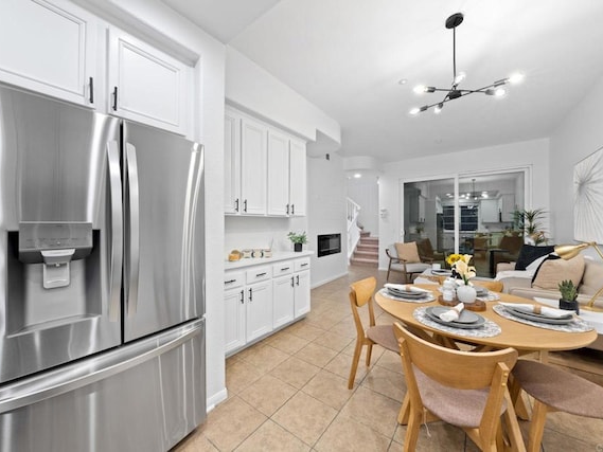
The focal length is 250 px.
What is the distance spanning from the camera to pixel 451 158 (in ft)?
20.4

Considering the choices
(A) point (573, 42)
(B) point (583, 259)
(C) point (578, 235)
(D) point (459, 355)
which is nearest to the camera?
(D) point (459, 355)

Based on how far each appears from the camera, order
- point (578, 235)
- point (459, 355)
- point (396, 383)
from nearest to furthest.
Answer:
point (459, 355) < point (396, 383) < point (578, 235)

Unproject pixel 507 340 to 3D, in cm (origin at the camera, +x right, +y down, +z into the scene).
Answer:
(101, 57, 130)

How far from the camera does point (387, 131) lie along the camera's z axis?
4722 mm

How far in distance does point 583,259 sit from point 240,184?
158 inches

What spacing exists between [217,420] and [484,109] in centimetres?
507

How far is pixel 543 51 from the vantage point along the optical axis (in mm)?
2622

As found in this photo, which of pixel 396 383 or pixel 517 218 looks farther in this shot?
pixel 517 218

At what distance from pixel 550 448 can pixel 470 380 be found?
1151mm

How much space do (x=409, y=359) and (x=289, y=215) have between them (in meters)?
2.37

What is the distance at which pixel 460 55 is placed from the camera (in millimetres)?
2645

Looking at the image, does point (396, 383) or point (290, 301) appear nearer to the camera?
point (396, 383)

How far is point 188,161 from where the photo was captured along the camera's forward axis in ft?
4.71

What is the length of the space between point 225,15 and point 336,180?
177 inches

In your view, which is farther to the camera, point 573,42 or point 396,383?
point 573,42

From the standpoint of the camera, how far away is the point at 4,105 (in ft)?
2.81

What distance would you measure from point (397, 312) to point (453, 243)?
18.1ft

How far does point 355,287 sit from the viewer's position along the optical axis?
209 cm

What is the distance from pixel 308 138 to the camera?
140 inches

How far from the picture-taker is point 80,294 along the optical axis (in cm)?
111

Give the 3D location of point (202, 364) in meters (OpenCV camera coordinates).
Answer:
(-0.63, 0.87, 1.54)

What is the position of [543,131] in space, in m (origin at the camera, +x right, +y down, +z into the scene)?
(4.49, -1.77, 4.92)
